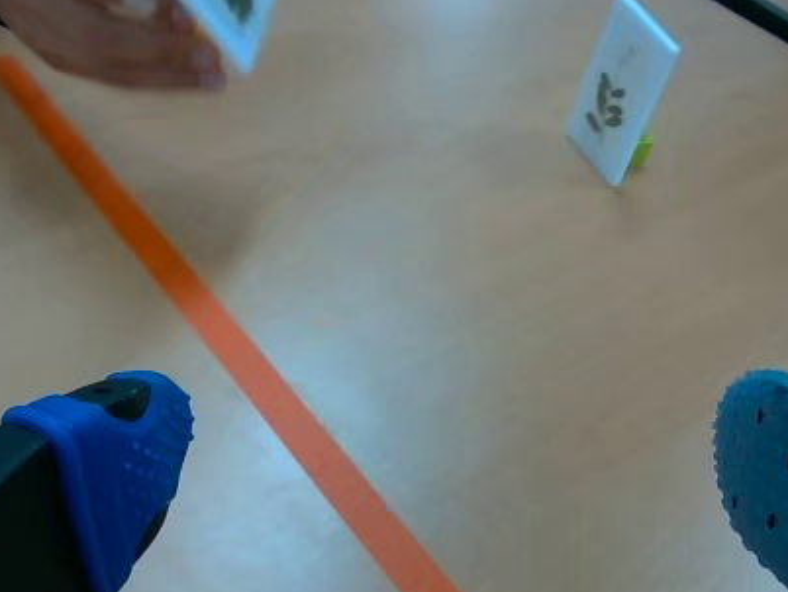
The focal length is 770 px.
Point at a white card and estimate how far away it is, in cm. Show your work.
Pixel: (636, 51)
Opposite edges: (589, 159), (652, 18)
Apparent size = √((652 − 589)² + (159 − 18)²) = 154 px
Actual size ≈ 9.1 cm
Depth = focal length × actual size ÷ apparent size = 770 × 9.1 ÷ 154 = 45.5 cm
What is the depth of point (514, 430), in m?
0.354
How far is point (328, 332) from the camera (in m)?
0.376
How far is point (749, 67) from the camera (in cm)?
61.4
